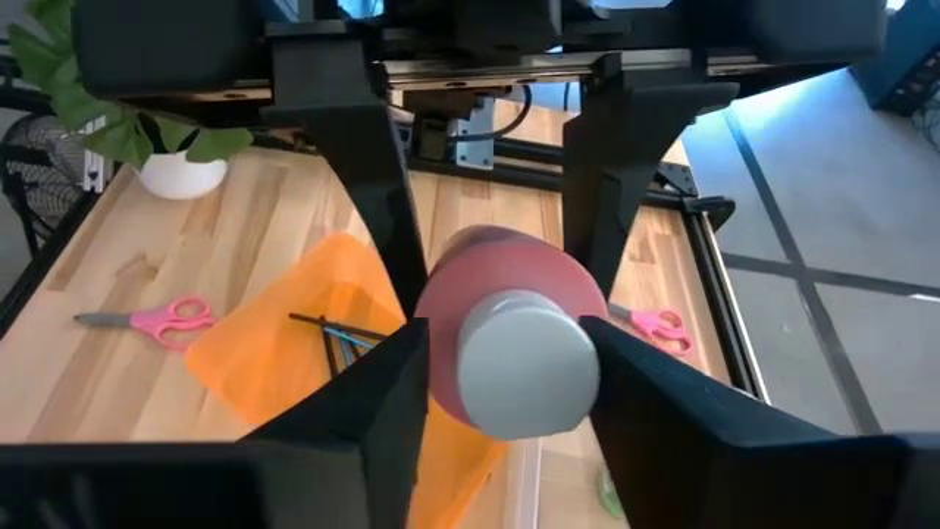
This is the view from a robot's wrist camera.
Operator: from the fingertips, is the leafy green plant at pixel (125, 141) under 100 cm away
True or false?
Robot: true
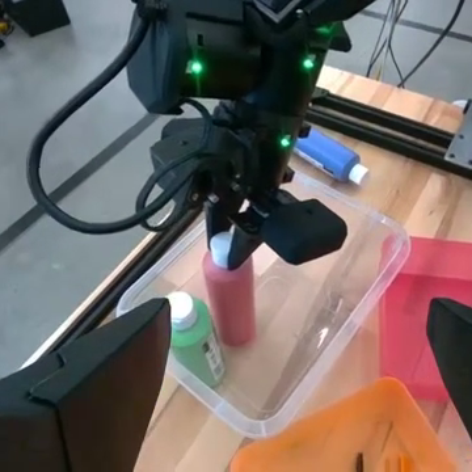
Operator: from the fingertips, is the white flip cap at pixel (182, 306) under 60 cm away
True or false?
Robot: true
